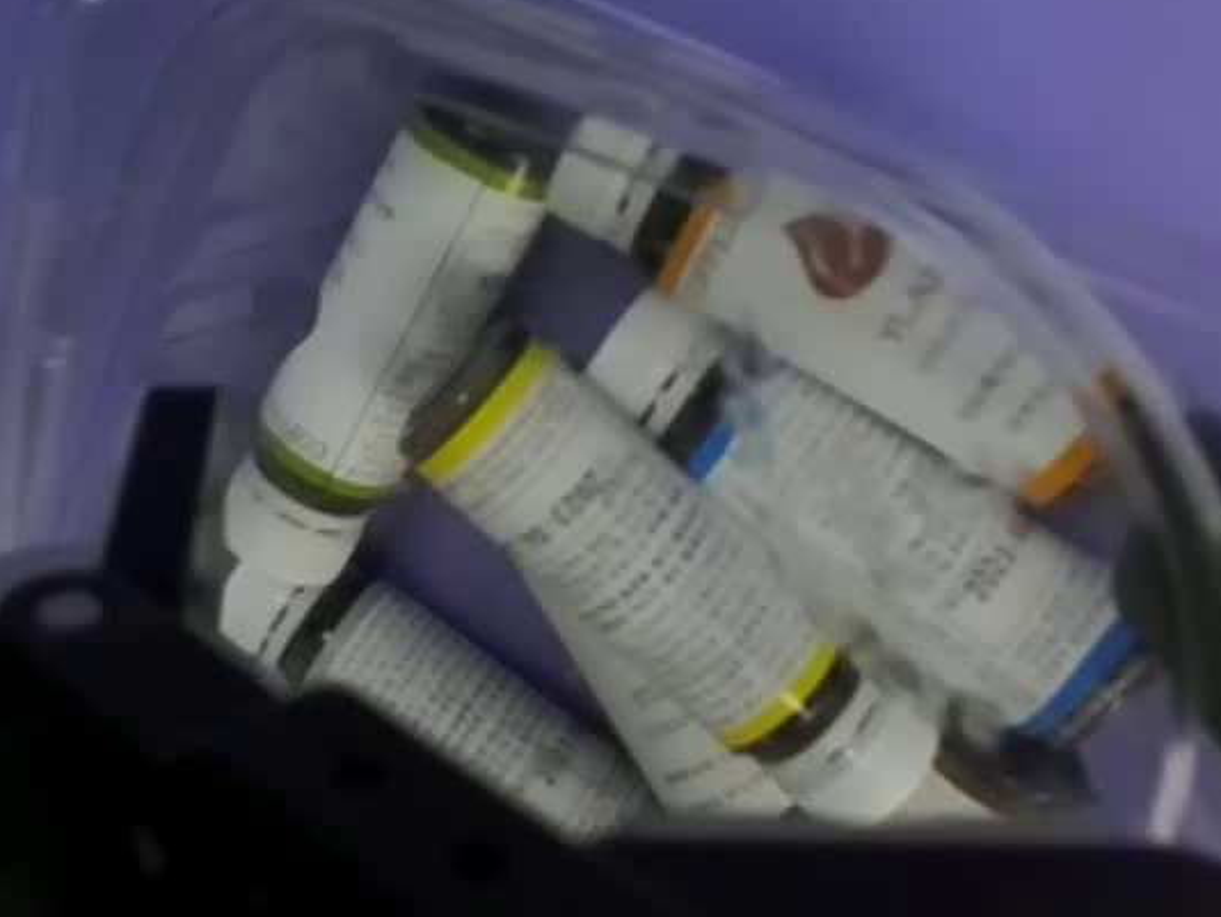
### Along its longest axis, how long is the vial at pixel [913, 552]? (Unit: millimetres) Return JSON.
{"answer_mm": 97}

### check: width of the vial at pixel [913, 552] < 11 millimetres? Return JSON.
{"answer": false}

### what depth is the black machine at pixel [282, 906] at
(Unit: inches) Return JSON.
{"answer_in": 3.4}

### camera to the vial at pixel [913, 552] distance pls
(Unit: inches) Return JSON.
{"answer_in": 8.5}

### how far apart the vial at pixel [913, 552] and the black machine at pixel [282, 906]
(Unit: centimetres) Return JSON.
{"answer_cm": 14.9}

